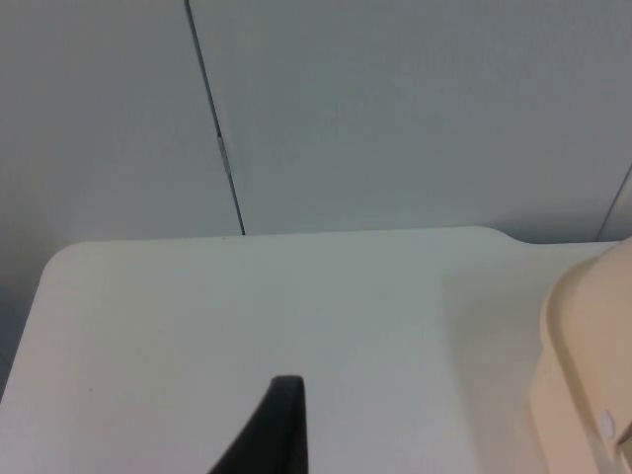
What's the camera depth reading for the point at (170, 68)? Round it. 50 centimeters
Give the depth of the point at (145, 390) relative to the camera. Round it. 56 centimeters
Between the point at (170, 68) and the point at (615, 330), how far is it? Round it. 38 centimeters
